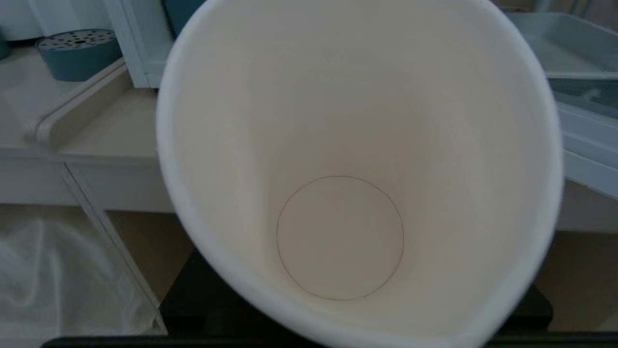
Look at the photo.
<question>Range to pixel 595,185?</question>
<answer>Close to 274 mm.</answer>
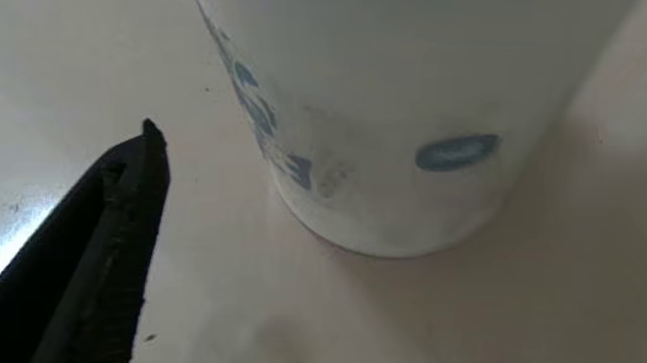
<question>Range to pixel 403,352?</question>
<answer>Close to 159 mm.</answer>
